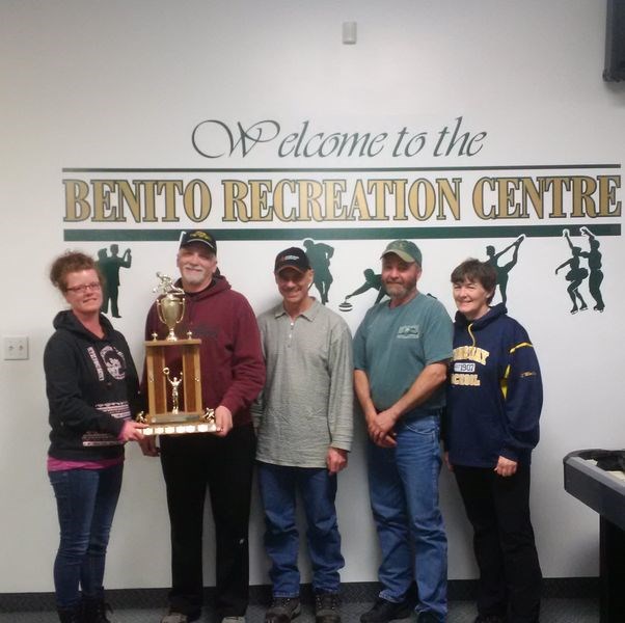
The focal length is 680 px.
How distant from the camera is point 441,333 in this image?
8.70ft

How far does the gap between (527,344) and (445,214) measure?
0.77 m

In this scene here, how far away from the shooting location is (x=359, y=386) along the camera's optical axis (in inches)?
111

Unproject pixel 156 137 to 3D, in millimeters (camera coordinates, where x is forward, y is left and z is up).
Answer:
(3029, 698, 777)

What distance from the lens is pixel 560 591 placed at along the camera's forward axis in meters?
3.09

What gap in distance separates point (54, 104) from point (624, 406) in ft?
9.56

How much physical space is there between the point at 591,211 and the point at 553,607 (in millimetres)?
1778

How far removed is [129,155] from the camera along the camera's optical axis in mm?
3031

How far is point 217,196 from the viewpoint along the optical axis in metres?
3.05

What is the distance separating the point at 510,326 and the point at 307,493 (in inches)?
41.8

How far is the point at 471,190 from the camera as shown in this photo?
121 inches

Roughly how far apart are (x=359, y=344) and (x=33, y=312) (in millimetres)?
1458

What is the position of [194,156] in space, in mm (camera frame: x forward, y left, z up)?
(3037, 528, 695)

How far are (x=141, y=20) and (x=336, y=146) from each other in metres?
1.03

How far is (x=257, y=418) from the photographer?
9.28 ft

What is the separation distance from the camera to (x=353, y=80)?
305 cm

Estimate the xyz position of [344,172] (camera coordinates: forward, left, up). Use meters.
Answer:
(3.06, -0.14, 0.63)

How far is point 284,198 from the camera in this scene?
306cm
